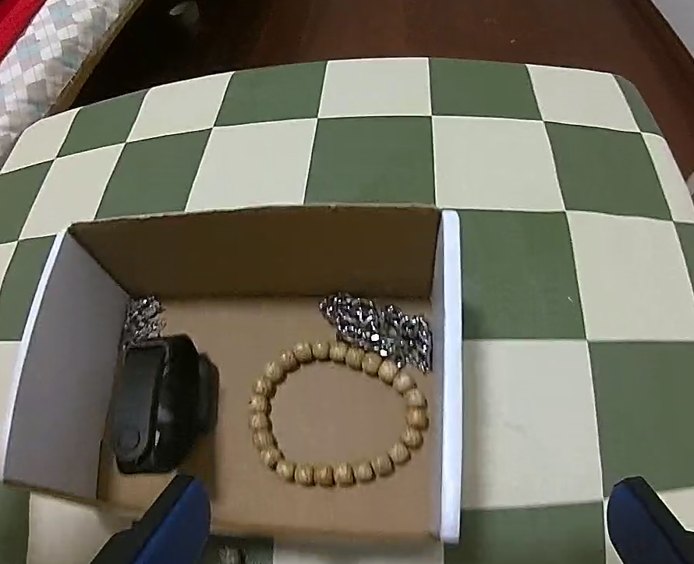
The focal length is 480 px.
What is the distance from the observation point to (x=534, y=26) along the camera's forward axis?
3.681ft

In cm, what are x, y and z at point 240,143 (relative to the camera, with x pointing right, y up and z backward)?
(-7.4, 9.5, -31.6)

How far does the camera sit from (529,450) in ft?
0.656

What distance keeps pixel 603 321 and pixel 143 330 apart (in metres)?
0.248

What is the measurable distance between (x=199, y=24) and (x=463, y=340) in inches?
55.89

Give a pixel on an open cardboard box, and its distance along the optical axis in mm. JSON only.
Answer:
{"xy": [451, 359], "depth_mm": 152}

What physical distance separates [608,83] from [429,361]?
0.277 m

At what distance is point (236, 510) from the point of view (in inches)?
7.93

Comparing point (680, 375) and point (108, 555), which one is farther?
point (680, 375)

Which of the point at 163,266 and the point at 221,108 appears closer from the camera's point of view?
the point at 163,266

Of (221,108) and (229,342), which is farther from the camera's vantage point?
(221,108)

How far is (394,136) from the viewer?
0.303m

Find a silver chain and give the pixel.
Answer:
(379, 324)

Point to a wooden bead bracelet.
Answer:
[341,413]

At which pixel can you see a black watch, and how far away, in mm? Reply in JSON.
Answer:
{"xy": [157, 405], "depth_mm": 180}

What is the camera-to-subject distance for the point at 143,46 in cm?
125.0

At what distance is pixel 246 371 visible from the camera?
23.4cm

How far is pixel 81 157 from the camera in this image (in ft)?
1.116

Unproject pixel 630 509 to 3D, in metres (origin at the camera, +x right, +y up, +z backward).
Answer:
(0.060, -0.048, -0.082)

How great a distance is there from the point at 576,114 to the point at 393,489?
10.96 inches

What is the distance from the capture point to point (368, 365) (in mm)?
222
